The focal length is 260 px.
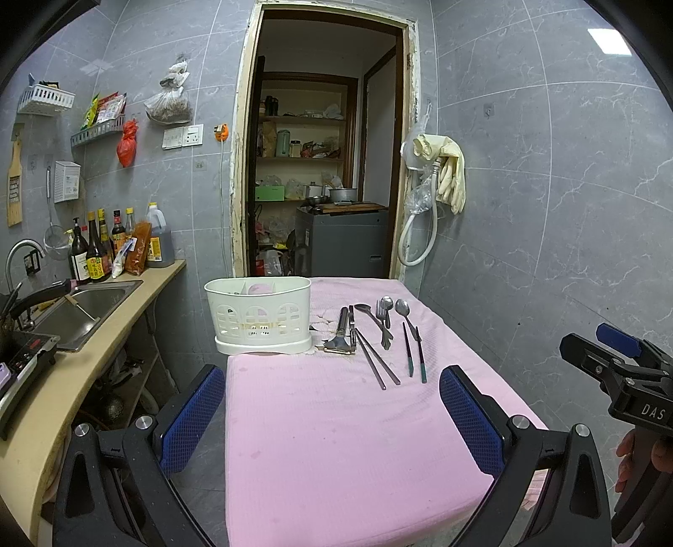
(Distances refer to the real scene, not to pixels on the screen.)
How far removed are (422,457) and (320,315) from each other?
388mm

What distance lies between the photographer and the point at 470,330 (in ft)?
2.829

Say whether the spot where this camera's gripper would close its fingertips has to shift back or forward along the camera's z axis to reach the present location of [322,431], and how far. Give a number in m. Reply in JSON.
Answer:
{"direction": "forward", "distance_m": 0.177}

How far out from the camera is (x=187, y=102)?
2.081ft

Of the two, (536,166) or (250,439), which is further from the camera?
(536,166)

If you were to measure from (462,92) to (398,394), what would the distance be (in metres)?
1.083

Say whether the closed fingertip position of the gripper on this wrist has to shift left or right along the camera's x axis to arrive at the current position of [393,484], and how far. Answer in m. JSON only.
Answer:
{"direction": "right", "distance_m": 0.070}

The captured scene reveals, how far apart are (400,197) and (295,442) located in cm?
104.9

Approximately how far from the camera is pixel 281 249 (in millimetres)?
2133

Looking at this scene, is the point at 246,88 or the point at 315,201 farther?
the point at 315,201

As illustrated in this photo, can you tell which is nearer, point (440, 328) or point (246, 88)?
point (440, 328)

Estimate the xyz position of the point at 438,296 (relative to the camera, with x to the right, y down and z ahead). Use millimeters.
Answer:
(461, 12, 1065)

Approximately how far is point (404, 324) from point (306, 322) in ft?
0.810

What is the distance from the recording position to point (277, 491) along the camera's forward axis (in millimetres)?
219

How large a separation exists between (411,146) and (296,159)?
1.377m

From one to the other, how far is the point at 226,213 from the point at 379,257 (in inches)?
37.11

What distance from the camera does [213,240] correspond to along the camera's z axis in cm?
93.3

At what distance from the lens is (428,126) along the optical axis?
2.924 feet

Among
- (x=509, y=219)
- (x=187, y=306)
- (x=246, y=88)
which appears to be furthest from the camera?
(x=187, y=306)

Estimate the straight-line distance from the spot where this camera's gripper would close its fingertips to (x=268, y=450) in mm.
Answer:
226

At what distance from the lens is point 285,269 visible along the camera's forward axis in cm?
200.3

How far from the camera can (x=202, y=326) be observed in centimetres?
105.3

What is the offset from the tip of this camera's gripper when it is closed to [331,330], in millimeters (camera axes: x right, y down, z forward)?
(-4, 43, 411)

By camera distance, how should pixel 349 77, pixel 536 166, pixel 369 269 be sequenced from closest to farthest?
pixel 536 166 < pixel 369 269 < pixel 349 77

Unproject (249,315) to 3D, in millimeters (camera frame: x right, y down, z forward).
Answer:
(-139, 36, 413)

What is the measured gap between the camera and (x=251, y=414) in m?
0.323

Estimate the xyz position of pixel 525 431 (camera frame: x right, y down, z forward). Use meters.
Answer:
(0.061, 0.044, 0.056)
